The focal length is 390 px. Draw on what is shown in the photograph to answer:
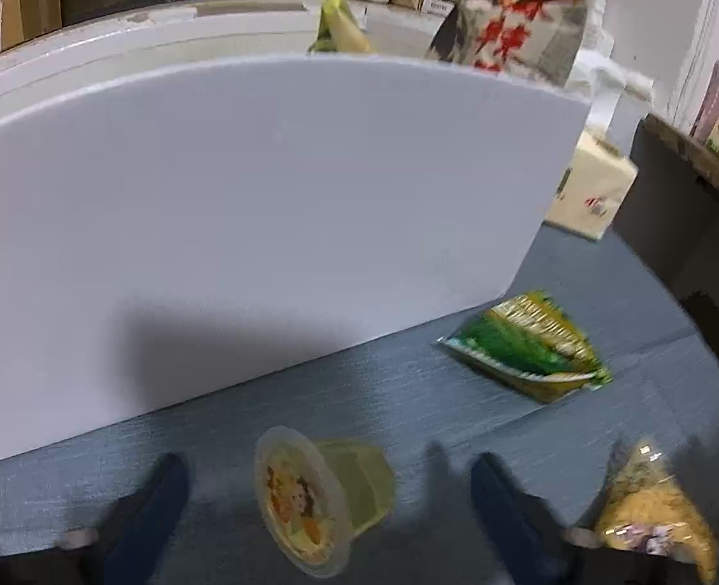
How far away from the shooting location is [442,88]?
0.095 metres

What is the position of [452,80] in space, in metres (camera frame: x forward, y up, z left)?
(0.094, 0.058, -0.026)

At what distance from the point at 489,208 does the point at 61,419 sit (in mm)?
178

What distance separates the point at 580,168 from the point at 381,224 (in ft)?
0.700

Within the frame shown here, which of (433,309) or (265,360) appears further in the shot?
(433,309)

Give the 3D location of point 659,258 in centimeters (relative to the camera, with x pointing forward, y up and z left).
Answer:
(78.4, 11.9, -76.4)

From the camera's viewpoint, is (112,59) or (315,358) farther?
(112,59)

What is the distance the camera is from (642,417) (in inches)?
6.58

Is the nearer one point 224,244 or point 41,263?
point 41,263

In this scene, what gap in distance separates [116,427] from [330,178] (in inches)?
4.72

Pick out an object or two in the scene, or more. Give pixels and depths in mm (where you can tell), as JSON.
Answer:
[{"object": "white box", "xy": [211, 214], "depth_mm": 90}, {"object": "yellow packet", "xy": [651, 513]}, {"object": "green packet", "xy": [527, 348], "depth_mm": 150}, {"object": "jelly cup", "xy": [320, 504], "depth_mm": 91}]

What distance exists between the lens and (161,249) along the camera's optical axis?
0.088 meters

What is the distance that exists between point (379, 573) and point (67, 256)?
13.1cm

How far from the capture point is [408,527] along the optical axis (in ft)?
0.384

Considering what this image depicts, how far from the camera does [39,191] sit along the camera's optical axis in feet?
0.197

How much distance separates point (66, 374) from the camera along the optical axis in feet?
0.313

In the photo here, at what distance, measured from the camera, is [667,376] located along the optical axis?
194 millimetres

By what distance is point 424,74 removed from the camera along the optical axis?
0.089 metres
